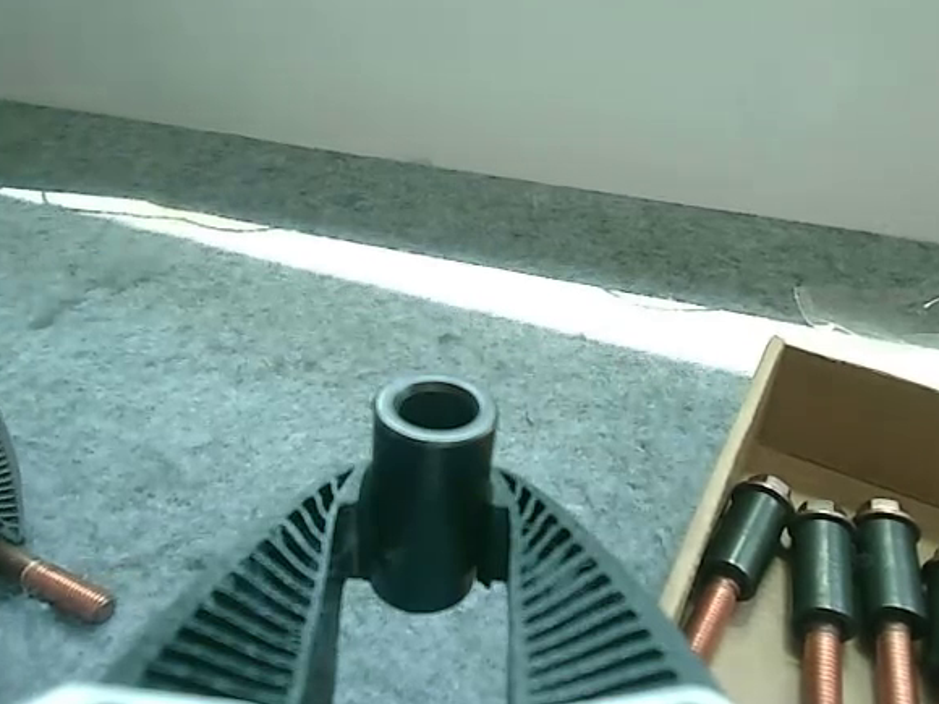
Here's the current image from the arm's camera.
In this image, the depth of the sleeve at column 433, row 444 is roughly 11 cm.
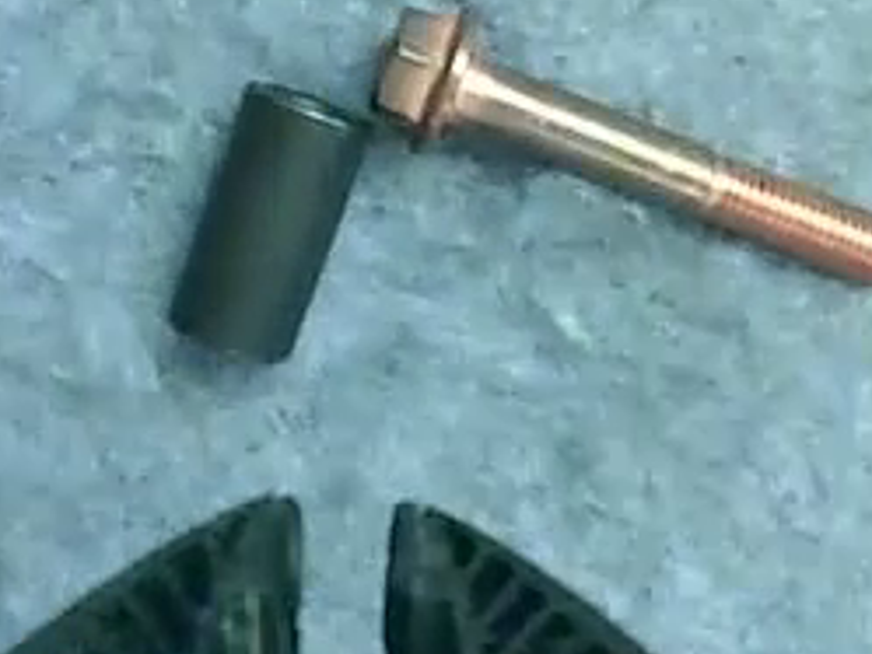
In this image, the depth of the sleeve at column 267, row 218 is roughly 21 cm.
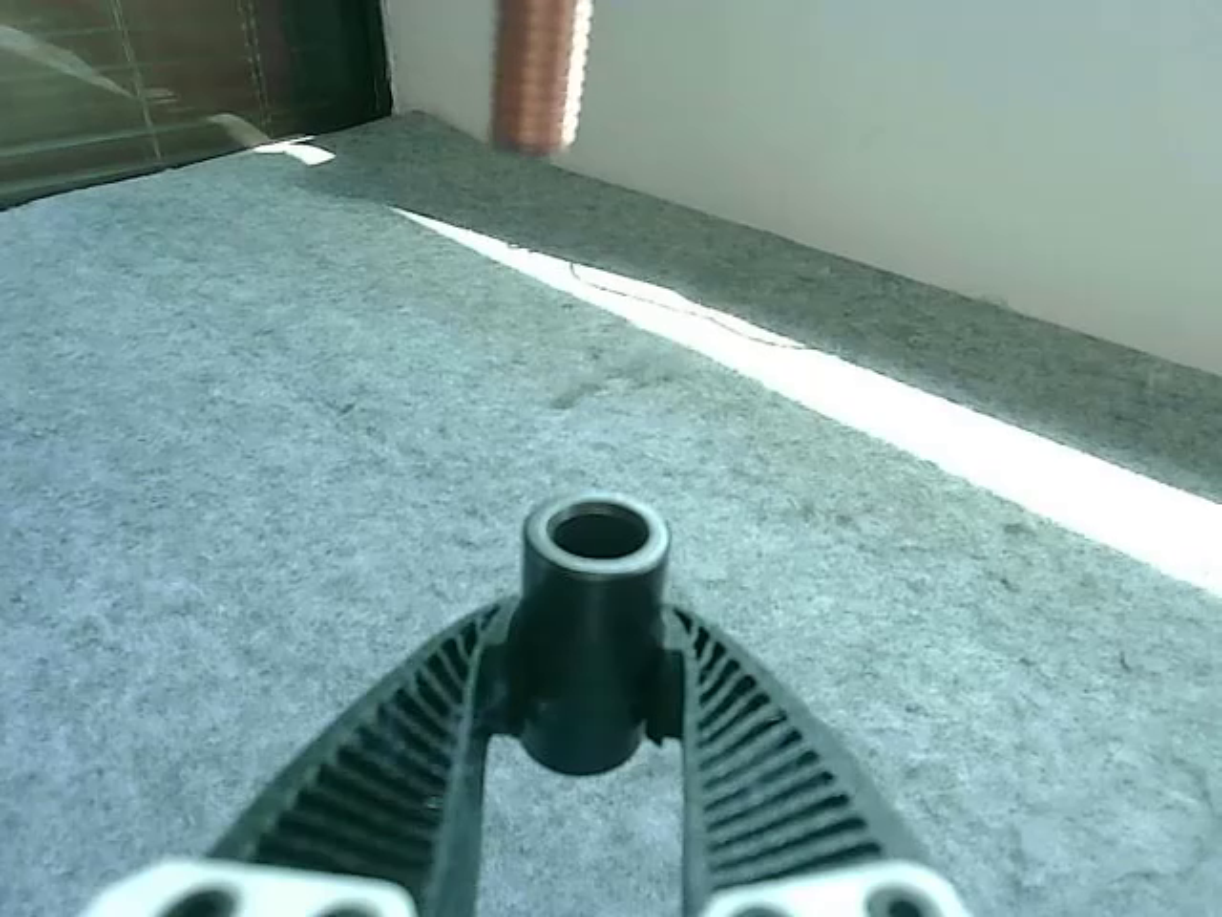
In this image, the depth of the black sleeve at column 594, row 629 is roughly 11 cm.
